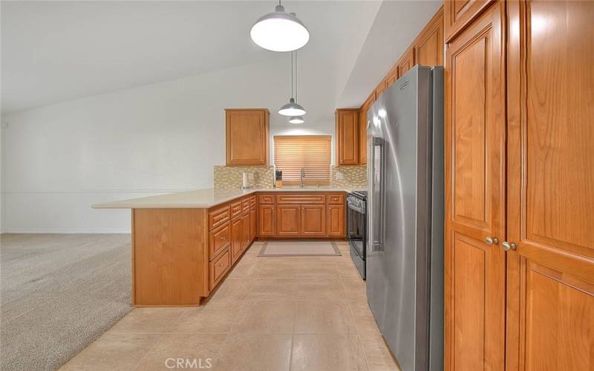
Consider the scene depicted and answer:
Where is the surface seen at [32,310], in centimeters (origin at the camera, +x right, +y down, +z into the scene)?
(-231, 109, 225)

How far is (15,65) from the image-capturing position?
3.72 meters

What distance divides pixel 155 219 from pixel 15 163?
214 inches

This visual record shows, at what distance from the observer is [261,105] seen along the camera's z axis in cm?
517

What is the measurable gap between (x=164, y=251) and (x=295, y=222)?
8.61 feet

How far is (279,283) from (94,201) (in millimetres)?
4719

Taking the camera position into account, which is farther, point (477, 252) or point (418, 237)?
point (418, 237)

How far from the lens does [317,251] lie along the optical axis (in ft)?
13.1

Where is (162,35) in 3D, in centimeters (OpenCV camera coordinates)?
(-190, -212, 366)

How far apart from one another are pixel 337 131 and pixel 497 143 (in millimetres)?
4116

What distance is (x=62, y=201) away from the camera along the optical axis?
208 inches

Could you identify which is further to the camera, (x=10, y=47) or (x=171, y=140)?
(x=171, y=140)

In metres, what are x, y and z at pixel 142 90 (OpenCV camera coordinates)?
(-3.09, -1.90, 5.17)

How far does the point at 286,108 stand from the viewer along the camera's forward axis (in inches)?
144

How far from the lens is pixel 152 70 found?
4.63 m

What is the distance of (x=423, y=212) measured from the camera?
1.36 m

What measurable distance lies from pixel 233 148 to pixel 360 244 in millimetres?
3000

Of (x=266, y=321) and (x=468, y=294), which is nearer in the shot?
(x=468, y=294)

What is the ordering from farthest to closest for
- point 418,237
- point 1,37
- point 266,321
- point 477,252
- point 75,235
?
point 75,235 > point 1,37 > point 266,321 > point 418,237 > point 477,252

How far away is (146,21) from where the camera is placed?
3.30 metres

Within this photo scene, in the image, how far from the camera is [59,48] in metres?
3.52

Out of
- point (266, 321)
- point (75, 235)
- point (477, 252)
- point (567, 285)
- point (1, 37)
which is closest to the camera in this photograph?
point (567, 285)

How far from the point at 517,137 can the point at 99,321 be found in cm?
292
